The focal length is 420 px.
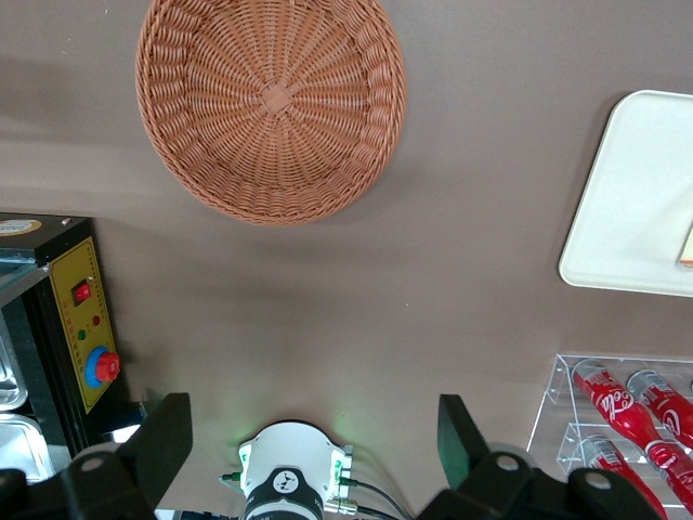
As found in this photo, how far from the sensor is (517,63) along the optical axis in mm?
491

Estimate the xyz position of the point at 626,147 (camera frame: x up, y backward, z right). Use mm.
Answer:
(150, -531, 352)

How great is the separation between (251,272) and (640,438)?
1.864 ft

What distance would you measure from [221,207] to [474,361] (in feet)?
1.488

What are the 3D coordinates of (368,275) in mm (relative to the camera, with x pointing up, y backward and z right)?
(-14, -609, 28)

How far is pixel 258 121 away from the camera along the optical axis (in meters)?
0.506

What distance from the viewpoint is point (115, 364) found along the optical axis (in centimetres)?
60.6

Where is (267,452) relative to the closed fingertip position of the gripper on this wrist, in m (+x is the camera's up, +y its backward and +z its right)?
(-0.250, -0.514, -0.120)

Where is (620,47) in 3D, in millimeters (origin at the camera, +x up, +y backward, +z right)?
(253, -484, 315)

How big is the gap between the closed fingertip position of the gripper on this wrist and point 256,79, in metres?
0.432

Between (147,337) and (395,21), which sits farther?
(147,337)

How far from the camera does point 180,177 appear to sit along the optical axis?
1.609 ft

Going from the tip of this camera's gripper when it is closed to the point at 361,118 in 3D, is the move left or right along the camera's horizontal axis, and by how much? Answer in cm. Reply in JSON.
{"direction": "right", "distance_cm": 2.6}

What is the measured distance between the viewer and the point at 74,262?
0.529m

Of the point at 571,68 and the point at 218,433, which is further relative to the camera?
the point at 218,433

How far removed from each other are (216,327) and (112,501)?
1.916 feet

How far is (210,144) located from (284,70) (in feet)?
0.416

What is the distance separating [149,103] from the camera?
0.460 meters

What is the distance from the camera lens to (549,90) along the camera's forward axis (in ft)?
1.652

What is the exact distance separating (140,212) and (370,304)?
348mm

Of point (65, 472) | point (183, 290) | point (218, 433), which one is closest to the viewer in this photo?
point (65, 472)

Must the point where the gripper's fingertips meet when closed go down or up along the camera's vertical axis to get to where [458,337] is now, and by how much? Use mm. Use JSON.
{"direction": "down", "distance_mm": 60}

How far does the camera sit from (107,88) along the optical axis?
0.501 metres

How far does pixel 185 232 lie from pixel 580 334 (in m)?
0.613

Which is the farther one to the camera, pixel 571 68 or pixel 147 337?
pixel 147 337

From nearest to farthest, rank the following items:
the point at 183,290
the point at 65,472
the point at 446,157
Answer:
the point at 65,472
the point at 446,157
the point at 183,290

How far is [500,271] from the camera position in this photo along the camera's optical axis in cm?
60.7
